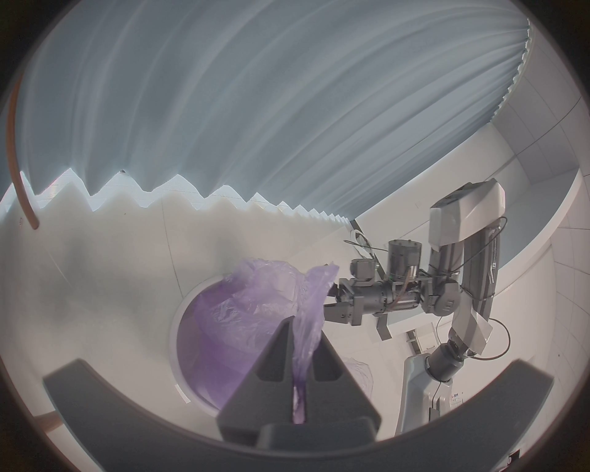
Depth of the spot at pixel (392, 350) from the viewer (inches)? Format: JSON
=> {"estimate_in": 48.2}
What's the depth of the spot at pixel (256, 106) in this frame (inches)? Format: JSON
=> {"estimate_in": 13.7}
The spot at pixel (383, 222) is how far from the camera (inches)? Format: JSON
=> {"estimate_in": 80.5}
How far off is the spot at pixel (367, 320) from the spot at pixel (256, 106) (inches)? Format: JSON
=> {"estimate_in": 56.8}
